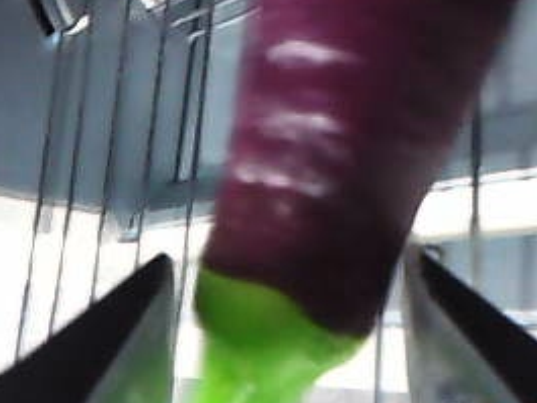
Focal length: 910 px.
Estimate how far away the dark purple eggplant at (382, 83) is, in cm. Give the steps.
Physical size ≈ 3.1 cm
Edge pixels: (249, 34), (465, 115)
Apparent size = √((465 - 249)² + (115 - 34)²) = 231 px
Distance = focal length · physical size / apparent size = 910 · 3.1 / 231 = 12.2 cm
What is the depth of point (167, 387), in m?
0.121
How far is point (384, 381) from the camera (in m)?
0.278
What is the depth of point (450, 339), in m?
0.105
